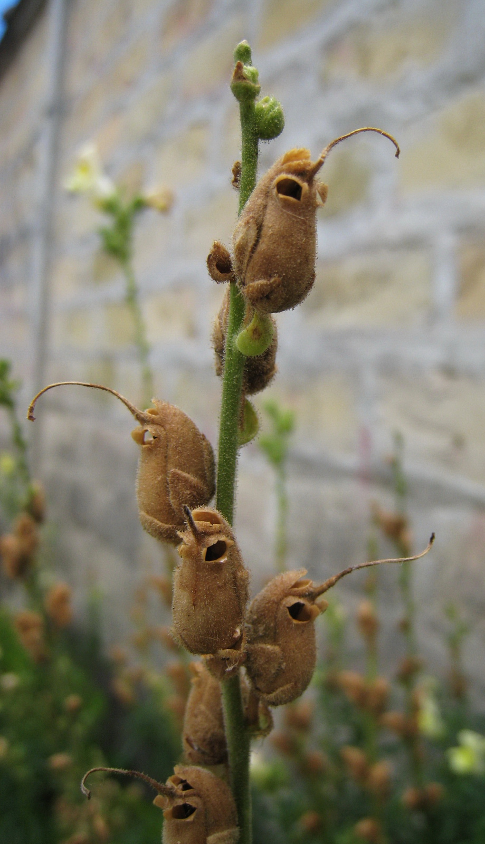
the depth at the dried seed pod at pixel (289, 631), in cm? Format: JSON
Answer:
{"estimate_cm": 7}
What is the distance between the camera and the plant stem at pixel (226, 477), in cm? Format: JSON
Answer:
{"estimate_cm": 7}
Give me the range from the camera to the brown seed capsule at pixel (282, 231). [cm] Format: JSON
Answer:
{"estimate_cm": 6}
